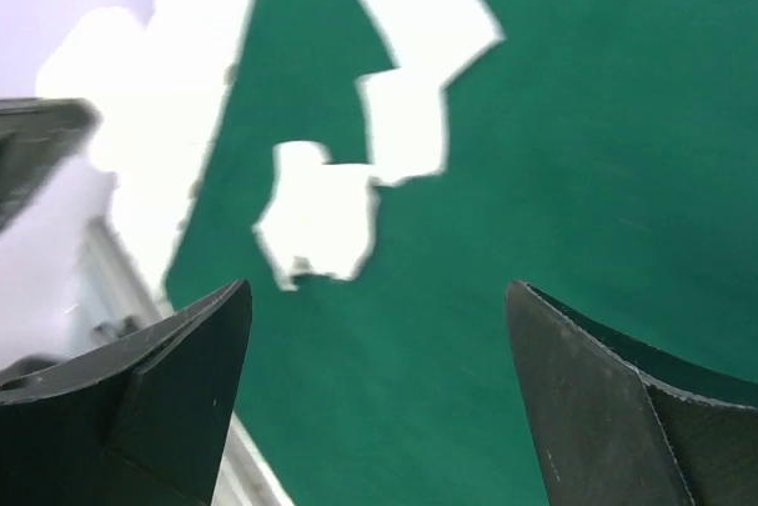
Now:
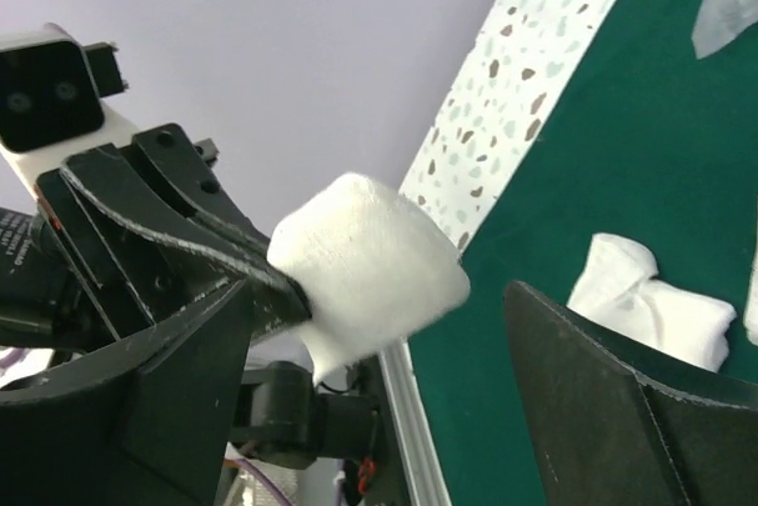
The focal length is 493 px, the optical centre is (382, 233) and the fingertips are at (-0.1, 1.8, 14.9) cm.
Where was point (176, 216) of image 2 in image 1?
out of view
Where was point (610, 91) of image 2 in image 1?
[268, 30]
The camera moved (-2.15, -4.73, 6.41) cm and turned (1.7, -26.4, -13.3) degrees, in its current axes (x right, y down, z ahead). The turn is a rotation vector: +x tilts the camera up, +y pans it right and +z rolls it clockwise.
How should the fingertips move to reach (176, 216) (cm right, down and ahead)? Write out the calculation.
Match in image 1: out of view, so can't triangulate
Depth ≈ 18.2 cm
Right of the camera = (x - centre x) × depth / focal length = (176 - 382) × 18.2 / 493 = -7.6 cm
Down from the camera = (y - centre y) × depth / focal length = (216 - 233) × 18.2 / 493 = -0.6 cm
Offset = (right, down, depth) - fingertips = (-7.6, -0.6, 18.2) - (-0.1, 1.8, 14.9) = (-7.5, -2.4, 3.3) cm
Between the fingers? no
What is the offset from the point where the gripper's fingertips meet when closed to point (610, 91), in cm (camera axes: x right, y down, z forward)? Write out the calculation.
Match in image 1: (268, 30)
Lens distortion: small
Without the rotation = (268, 30) rotated by (-1.7, 26.4, 13.3) degrees = (547, 49)
Disparity in x = 547 - 610 = -63 px
Pixels from centre = 547 - 382 = 165 px
Depth = (focal length × move right - pixels from centre × move ahead) / disparity = (493 × (-2.15) - 165 × 6.41) / (-63) = (-1059.95 - 1057.65) / (-63) = -2117.6 / (-63) = 33.6 cm
Right of the camera = (x - centre x) × depth / focal length = (610 - 382) × 33.6 / 493 = 15.5 cm
Down from the camera = (y - centre y) × depth / focal length = (91 - 233) × 33.6 / 493 = -9.7 cm
Offset = (right, down, depth) - fingertips = (15.5, -9.7, 33.6) - (-0.1, 1.8, 14.9) = (15.6, -11.5, 18.7) cm
Between the fingers? no
